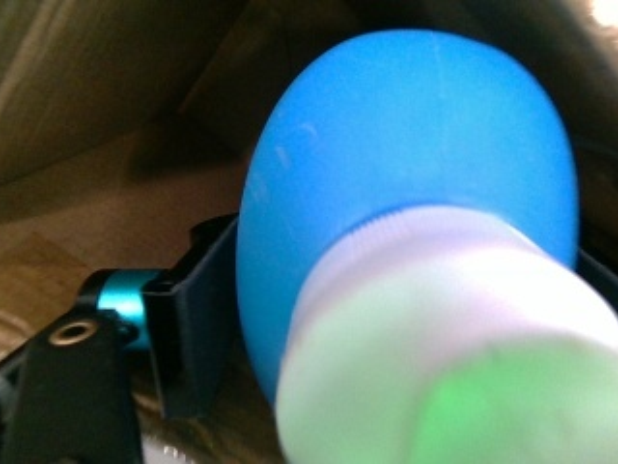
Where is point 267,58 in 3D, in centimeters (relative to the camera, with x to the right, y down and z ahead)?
(-1.9, -8.4, 20.5)

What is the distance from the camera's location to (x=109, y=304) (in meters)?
0.079

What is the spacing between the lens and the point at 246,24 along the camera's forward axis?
0.199 metres

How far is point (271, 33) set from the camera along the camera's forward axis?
7.90 inches

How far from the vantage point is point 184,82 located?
0.636 ft

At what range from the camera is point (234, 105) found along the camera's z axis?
0.702 ft

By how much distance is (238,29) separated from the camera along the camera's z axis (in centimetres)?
20.0

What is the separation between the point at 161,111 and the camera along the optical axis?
0.638ft

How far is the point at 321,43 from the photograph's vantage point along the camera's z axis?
20.1 centimetres

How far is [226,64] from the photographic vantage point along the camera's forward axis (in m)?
0.206
